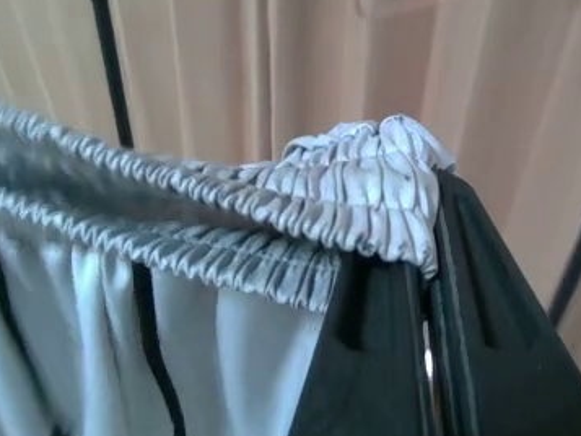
Looking at the surface at (x=342, y=46) and the surface at (x=75, y=5), the camera sits closer to the surface at (x=342, y=46).
In camera coordinates, the surface at (x=220, y=121) has a depth of 109.6 cm.
The surface at (x=430, y=87) lies at roughly 82.3 cm from the camera.
The vector from the surface at (x=342, y=46) to the surface at (x=134, y=117) has a length of 55.5 cm.
Measured from the camera, the surface at (x=134, y=117) is 122.2 cm away.
Between the surface at (x=46, y=54) and the surface at (x=547, y=223), the one closer to the camera is the surface at (x=547, y=223).
